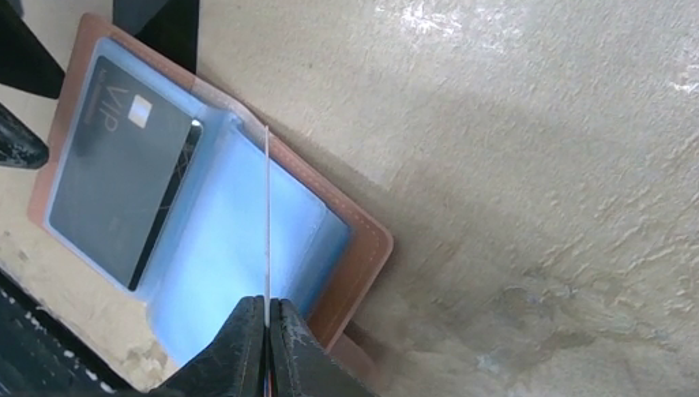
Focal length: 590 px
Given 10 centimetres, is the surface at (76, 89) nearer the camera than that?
Nope
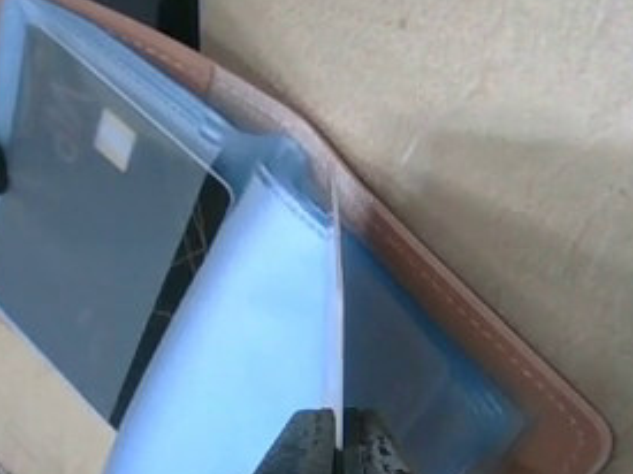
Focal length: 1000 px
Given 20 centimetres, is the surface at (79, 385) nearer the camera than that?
Nope
